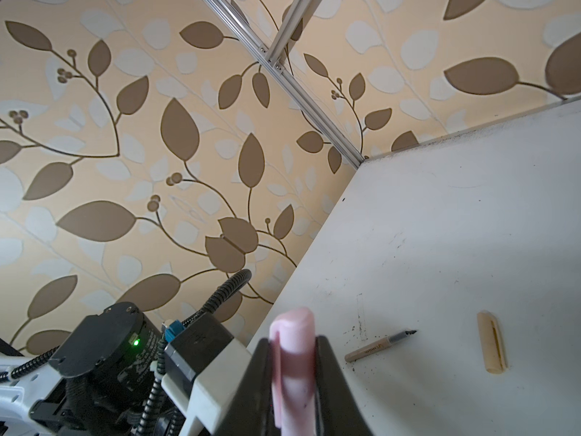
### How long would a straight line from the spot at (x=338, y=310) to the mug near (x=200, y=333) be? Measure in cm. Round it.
I can't find the mug in this picture.

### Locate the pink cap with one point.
(x=291, y=331)

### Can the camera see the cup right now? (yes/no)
No

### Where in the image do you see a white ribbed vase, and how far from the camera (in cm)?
I don't see a white ribbed vase.

